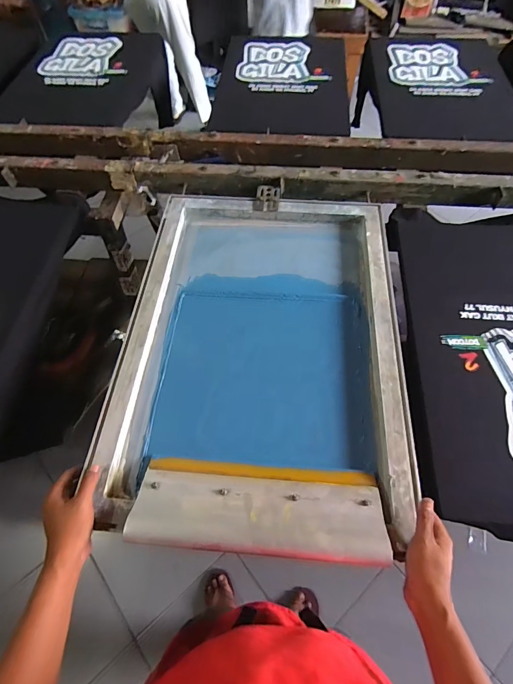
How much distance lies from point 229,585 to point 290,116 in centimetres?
152.5

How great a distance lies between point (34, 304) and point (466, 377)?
32.26 inches

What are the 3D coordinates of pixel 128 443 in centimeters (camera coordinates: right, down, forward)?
(-20.1, 15.9, 55.7)

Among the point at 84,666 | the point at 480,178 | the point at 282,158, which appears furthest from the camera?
the point at 84,666

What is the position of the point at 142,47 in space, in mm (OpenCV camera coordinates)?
(-394, -1022, 1229)

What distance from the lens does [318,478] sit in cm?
51.7

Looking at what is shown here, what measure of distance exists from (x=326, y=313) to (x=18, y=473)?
1.51 metres

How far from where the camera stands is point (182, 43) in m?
2.03

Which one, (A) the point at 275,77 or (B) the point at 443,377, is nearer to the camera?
(B) the point at 443,377

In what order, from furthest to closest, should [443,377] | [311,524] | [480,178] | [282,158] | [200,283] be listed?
[282,158], [480,178], [200,283], [443,377], [311,524]

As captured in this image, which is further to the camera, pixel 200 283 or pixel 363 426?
pixel 200 283

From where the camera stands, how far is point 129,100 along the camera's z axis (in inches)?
46.14

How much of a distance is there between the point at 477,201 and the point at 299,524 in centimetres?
79.1

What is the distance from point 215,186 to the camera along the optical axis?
0.83 meters

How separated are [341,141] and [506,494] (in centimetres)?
81.3

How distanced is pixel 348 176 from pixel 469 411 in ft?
1.82

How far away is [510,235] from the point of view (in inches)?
32.23

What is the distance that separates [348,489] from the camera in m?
0.49

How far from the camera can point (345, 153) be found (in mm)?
883

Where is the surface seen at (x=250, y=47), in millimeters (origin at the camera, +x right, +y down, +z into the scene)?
(-20, -984, 1184)

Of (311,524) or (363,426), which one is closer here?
(311,524)

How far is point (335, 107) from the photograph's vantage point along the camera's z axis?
1.07 meters

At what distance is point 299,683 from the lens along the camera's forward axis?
0.30 m
